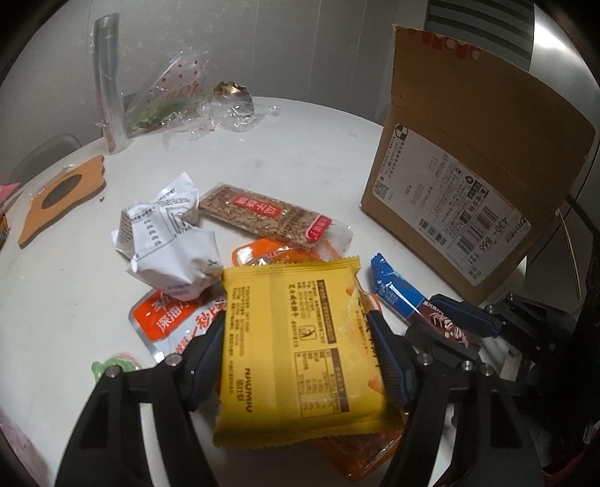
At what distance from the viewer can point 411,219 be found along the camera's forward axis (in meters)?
0.18

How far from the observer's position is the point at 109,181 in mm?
232

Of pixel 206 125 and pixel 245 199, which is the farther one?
pixel 206 125

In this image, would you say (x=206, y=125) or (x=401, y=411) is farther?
(x=206, y=125)

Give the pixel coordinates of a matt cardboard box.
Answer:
(487, 149)

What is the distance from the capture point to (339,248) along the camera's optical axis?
0.569 ft

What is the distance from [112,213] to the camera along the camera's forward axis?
188 mm

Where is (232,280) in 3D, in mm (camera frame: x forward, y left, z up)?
(115, 34, -14)

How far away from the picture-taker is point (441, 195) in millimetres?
142

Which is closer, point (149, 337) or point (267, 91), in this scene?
point (149, 337)

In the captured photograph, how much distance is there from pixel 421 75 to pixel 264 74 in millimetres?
1155

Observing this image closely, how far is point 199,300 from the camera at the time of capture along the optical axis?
13.1cm

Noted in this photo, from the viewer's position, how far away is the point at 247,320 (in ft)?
0.32

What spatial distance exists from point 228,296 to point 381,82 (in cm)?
202.1

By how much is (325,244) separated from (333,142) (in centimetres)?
25.8

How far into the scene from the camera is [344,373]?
8.1 cm

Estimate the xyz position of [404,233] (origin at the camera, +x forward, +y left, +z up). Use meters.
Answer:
(0.188, -0.094, 0.017)

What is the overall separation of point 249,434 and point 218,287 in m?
0.09
